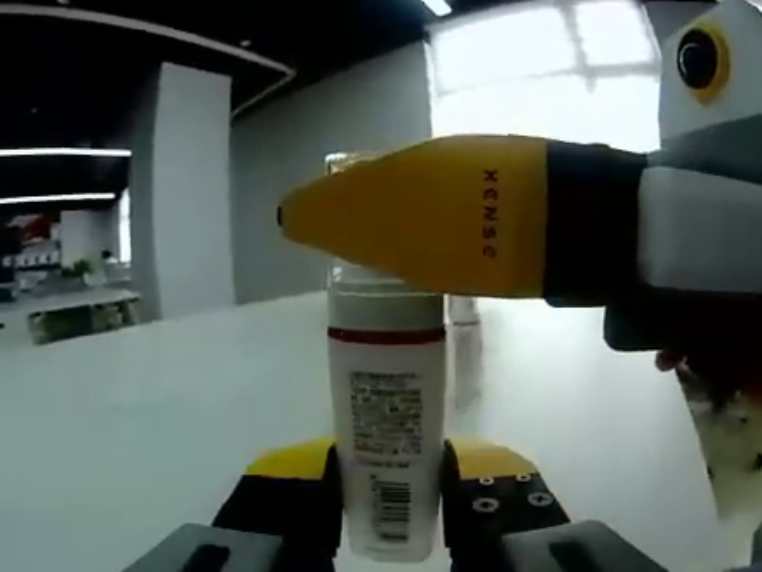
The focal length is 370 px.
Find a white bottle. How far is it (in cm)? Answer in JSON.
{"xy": [387, 331], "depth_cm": 8.8}
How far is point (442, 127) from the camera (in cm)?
248.6
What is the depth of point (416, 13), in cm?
242.5
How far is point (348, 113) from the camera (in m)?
2.86
